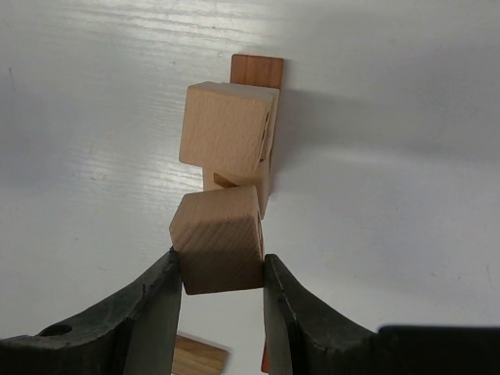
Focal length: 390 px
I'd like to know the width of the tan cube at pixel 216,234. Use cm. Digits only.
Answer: 3.1
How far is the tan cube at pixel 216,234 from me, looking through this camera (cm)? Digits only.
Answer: 13.2
